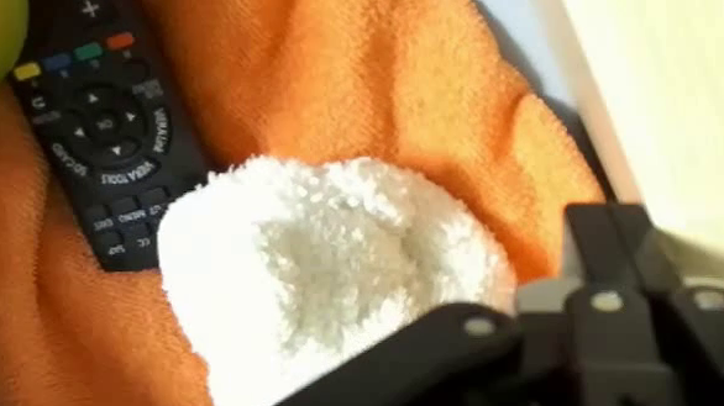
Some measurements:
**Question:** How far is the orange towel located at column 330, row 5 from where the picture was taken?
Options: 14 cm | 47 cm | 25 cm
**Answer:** 25 cm

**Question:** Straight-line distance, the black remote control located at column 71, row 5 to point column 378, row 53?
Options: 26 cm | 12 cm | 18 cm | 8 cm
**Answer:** 8 cm

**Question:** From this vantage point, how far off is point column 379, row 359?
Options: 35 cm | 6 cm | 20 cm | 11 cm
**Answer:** 11 cm

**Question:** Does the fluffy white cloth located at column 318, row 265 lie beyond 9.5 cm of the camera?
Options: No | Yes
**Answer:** Yes

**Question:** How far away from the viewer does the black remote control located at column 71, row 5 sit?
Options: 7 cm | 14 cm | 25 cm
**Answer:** 25 cm

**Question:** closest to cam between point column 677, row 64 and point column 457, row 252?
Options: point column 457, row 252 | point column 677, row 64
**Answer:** point column 677, row 64

